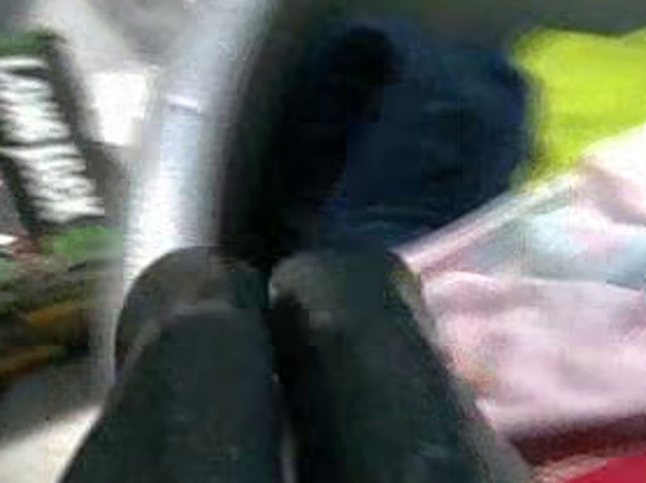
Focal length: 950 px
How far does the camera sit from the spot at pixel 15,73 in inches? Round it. Roughly 29 inches
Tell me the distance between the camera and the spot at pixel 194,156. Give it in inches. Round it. Roughly 6 inches
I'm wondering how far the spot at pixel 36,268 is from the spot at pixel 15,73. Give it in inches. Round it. Roughly 7 inches
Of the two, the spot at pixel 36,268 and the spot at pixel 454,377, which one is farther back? The spot at pixel 36,268
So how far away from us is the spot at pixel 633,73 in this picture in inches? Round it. Roughly 10 inches
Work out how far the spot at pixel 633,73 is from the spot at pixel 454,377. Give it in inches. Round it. Roughly 8 inches
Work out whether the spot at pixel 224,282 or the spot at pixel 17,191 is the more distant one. The spot at pixel 17,191
